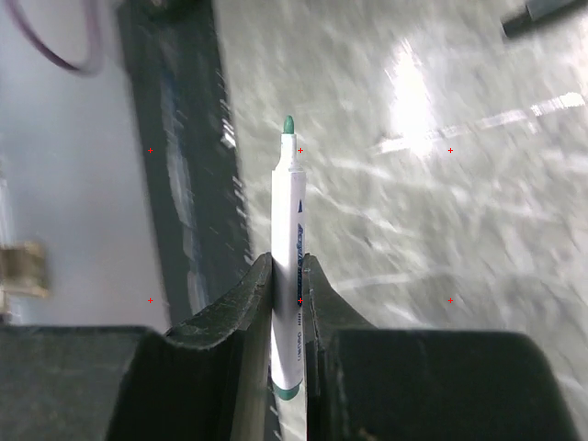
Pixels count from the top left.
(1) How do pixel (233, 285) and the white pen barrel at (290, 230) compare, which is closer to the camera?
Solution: the white pen barrel at (290, 230)
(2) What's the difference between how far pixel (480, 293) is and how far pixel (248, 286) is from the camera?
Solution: 88 mm
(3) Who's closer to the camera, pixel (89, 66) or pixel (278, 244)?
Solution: pixel (278, 244)
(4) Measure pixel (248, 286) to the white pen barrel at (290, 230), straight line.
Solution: 34 mm
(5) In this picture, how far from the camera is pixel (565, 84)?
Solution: 166 mm
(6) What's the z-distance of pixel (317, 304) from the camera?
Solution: 92 mm
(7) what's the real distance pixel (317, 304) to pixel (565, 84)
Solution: 163 mm
